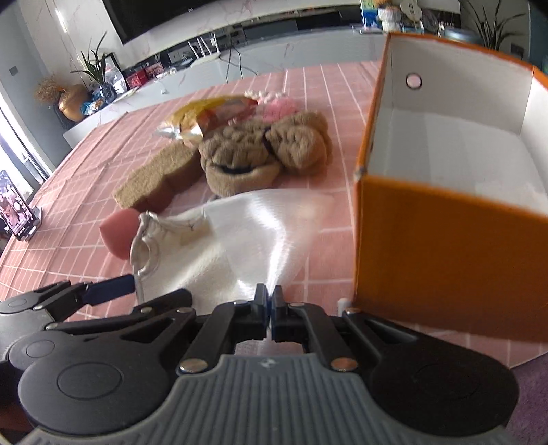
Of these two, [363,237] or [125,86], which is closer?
[363,237]

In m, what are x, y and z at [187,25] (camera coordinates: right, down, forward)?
(-0.578, -1.420, 1.282)

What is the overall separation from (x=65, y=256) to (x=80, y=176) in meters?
0.269

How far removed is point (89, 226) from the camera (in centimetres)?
32.0

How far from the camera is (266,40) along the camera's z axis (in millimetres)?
1310

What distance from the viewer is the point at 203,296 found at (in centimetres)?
15.7

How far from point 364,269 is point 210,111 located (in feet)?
0.793

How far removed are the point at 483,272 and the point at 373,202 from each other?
61mm

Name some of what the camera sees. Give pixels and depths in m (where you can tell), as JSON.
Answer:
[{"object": "stand", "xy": [37, 217]}, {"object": "orange box", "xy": [445, 223], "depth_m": 0.070}]

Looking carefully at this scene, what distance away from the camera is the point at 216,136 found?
245mm

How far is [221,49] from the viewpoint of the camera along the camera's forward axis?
4.534ft

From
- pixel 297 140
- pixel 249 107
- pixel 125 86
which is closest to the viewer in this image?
pixel 297 140

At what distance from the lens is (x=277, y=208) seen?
0.139 meters

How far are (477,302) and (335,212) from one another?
0.464 feet

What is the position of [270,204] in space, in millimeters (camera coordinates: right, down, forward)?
(0, -15, 141)

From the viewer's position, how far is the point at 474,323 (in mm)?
112

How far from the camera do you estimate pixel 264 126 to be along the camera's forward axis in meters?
0.240

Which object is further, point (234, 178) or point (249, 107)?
point (249, 107)
